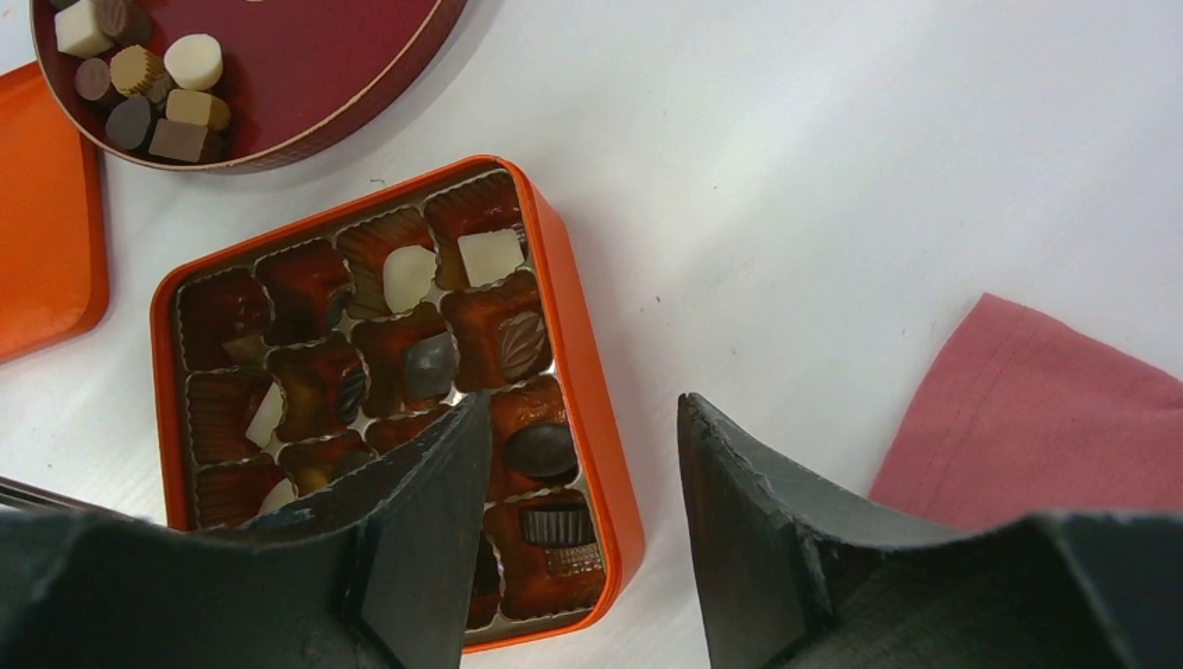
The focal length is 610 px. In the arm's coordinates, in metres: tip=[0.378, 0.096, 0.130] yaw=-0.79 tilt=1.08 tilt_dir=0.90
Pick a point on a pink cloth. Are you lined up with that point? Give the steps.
Pink cloth: pixel (1041, 428)
Where the gripper would land if it went straight down: (644, 422)
Gap right in the image: about 0.153 m
Gap up in the image: about -0.005 m
Image right, in the arm's axes = (cos(yaw), sin(yaw)) = (cos(-0.79), sin(-0.79)) = (0.704, -0.710)
Image up, in the arm's axes = (-sin(yaw), cos(yaw)) = (0.710, 0.704)
Move = gap right * image right + gap up * image up = 0.153 * (0.704, -0.710) + (-0.005) * (0.710, 0.704) = (0.104, -0.112) m
New position = tip + move = (0.378, 0.096) + (0.104, -0.112) = (0.482, -0.016) m
Distance to move = sqrt(0.104^2 + (-0.112)^2) = 0.153 m
Lined up (within 0.02 m)? 0.153 >= 0.02, so no
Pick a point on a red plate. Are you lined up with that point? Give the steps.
Red plate: pixel (327, 56)
Where the gripper would land if it went straight down: (644, 422)
Gap right in the image: about -0.173 m
Gap up in the image: about 0.204 m
Image right, in the arm's axes = (cos(yaw), sin(yaw)) = (cos(-0.79), sin(-0.79)) = (0.704, -0.710)
Image up, in the arm's axes = (-sin(yaw), cos(yaw)) = (0.710, 0.704)
Move = gap right * image right + gap up * image up = -0.173 * (0.704, -0.710) + 0.204 * (0.710, 0.704) = (0.023, 0.266) m
New position = tip + move = (0.378, 0.096) + (0.023, 0.266) = (0.401, 0.362) m
Distance to move = sqrt(0.023^2 + 0.266^2) = 0.267 m
Lined up (within 0.02 m)? 0.267 >= 0.02, so no
